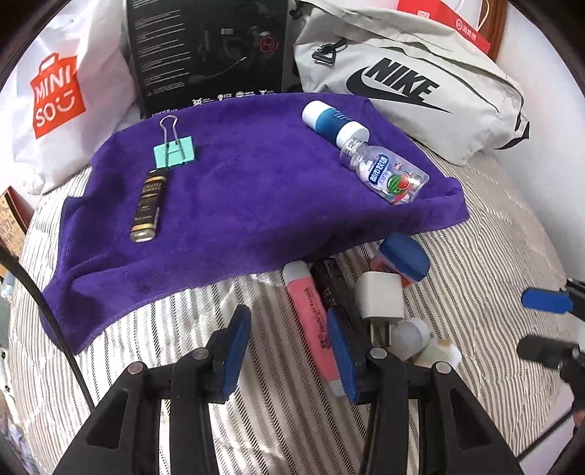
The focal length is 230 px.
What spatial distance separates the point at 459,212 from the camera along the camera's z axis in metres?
0.173

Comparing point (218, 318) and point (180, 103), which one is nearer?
point (218, 318)

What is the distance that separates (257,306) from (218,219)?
73 mm

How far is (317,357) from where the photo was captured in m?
0.114

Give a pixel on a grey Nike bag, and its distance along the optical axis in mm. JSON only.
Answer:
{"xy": [420, 84], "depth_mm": 187}

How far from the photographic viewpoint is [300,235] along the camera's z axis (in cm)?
12.3

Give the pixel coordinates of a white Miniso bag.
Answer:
(59, 95)

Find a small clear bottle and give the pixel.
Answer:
(385, 173)

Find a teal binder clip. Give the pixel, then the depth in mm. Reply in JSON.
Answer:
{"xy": [175, 151], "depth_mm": 186}

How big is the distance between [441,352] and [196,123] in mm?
310

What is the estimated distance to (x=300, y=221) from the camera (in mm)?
125

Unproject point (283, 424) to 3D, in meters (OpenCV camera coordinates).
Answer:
(-0.003, 0.098, 0.102)

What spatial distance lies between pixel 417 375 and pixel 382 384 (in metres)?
0.019

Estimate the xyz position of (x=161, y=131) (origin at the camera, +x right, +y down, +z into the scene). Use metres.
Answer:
(-0.148, -0.143, 0.202)

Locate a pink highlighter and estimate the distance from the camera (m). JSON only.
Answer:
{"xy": [311, 314], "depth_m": 0.125}

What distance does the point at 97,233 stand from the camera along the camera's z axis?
0.439 ft

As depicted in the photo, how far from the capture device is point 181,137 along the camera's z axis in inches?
8.44

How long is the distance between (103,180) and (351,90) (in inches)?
12.53

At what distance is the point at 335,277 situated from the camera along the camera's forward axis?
0.446 ft

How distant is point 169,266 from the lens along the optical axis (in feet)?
0.362

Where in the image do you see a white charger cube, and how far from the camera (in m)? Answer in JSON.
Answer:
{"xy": [380, 296], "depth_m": 0.120}

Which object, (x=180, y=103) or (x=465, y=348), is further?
(x=180, y=103)
